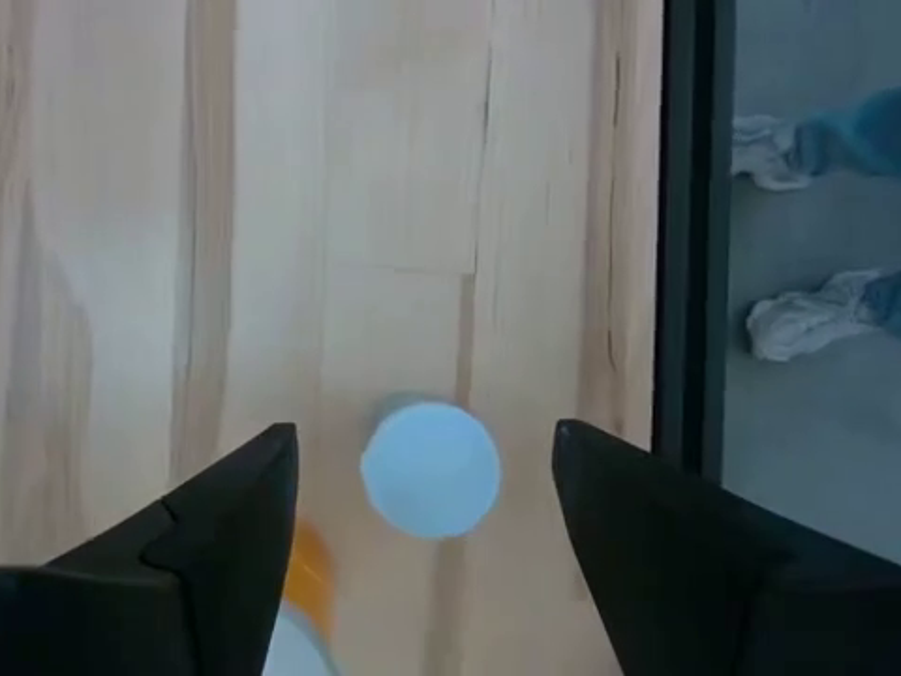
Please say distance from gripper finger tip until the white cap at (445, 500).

roughly 2 cm

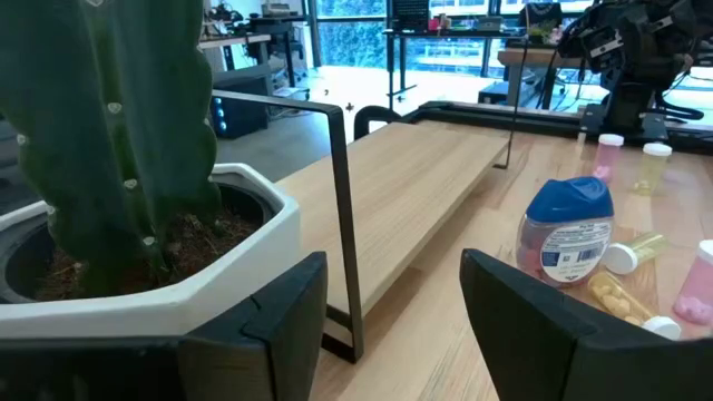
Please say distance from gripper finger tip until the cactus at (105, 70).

roughly 11 cm

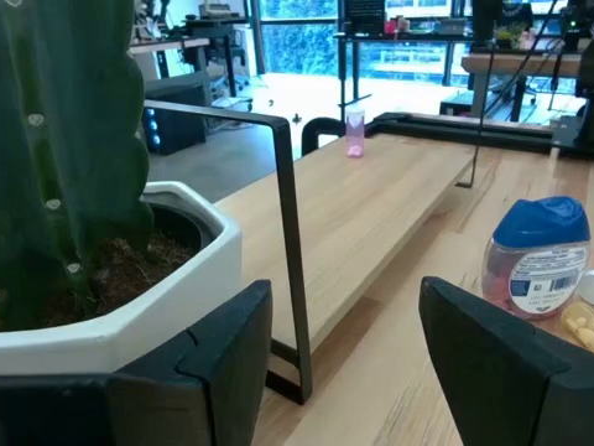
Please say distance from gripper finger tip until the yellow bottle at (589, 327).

roughly 27 cm

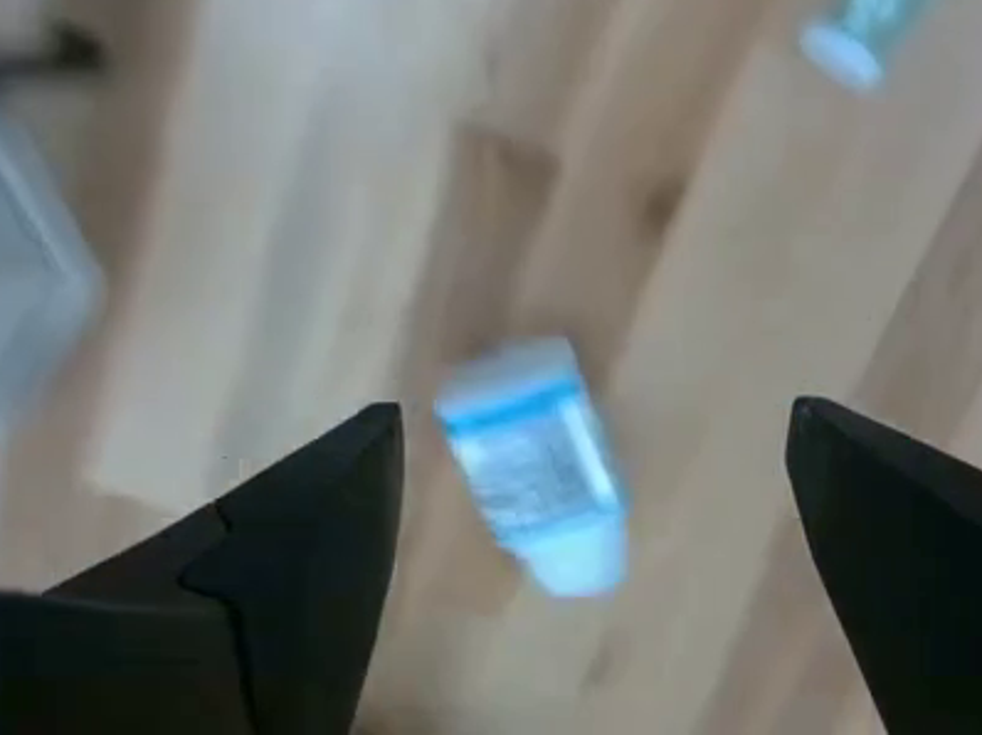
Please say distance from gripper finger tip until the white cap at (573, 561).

roughly 19 cm

